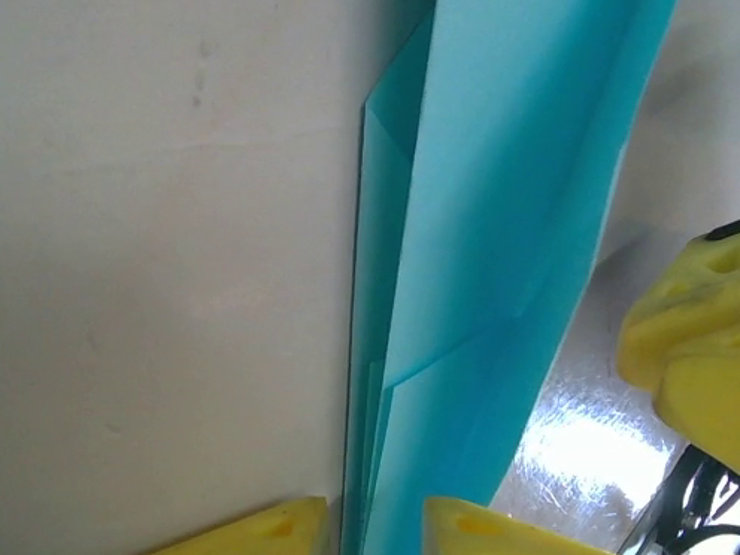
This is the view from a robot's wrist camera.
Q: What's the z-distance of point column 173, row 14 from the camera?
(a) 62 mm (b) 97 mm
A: a
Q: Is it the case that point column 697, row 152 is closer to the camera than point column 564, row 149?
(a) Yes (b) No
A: b
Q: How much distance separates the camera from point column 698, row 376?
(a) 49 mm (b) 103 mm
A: b
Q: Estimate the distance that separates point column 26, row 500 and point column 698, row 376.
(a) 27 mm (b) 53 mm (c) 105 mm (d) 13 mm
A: c
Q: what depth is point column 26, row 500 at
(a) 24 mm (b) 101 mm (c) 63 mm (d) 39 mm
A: c
